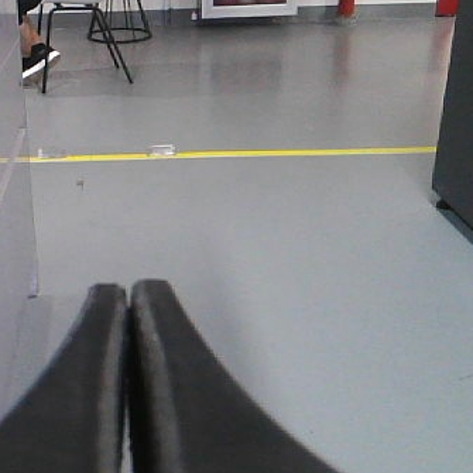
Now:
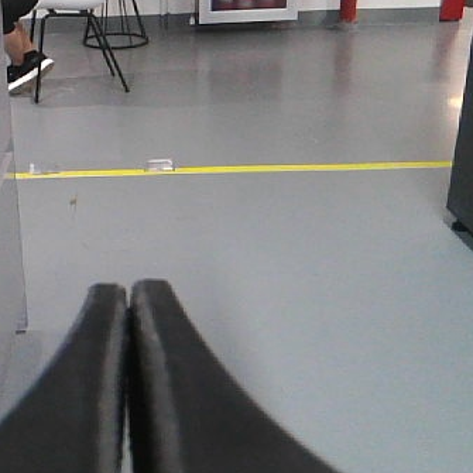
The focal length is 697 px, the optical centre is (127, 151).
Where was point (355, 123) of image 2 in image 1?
[349, 112]
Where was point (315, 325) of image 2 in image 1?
[305, 292]
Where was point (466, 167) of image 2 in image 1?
[450, 149]
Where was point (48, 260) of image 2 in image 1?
[57, 235]
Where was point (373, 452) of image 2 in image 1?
[354, 399]
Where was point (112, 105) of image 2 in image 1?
[116, 95]
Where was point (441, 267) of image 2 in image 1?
[425, 242]
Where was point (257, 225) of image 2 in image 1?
[254, 204]
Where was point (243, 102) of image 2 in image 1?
[243, 92]
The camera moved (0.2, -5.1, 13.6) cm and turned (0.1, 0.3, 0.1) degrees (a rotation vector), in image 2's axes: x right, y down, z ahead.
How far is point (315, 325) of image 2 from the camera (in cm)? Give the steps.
Same point in image 1: (305, 292)
Lens distortion: small
Without the rotation = (305, 292) rotated by (-0.1, -0.3, -0.1) degrees = (301, 293)
Shift in y = 293 − 325 = -32 px
Pixels from centre = 293 − 151 = 142 px
Depth = (focal length × move down − pixels from centre × move ahead) / shift = (697 × (-5.1) − 142 × 13.6) / (-32) = (-3554.7 − 1931.2) / (-32) = -5485.9 / (-32) = 171.4 cm
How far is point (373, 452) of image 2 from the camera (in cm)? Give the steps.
Same point in image 1: (354, 399)
Lens distortion: small
Without the rotation = (354, 399) rotated by (-0.1, -0.3, -0.1) degrees = (351, 400)
Shift in y = 400 − 452 = -52 px
Pixels from centre = 400 − 151 = 249 px
Depth = (focal length × move down − pixels from centre × move ahead) / shift = (697 × (-5.1) − 249 × 13.6) / (-52) = (-3554.7 − 3386.4) / (-52) = -6941.1 / (-52) = 133.5 cm
